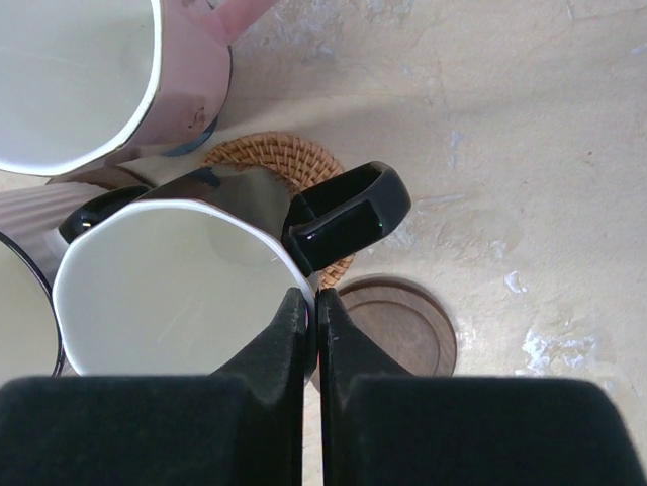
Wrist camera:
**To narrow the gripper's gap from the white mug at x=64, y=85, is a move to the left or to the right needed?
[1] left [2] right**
[1]

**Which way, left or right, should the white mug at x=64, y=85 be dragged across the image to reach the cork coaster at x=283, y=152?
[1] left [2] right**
[2]

